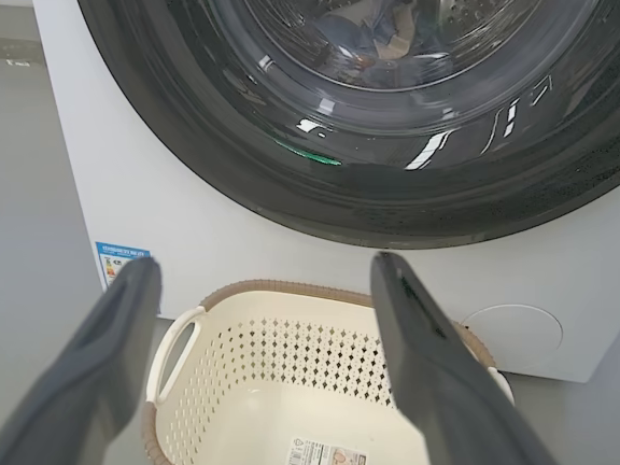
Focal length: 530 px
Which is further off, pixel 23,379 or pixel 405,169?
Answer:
pixel 23,379
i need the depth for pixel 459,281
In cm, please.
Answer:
52.1 centimetres
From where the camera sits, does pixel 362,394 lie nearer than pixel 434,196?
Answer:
no
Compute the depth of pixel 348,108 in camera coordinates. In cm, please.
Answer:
43.2 centimetres
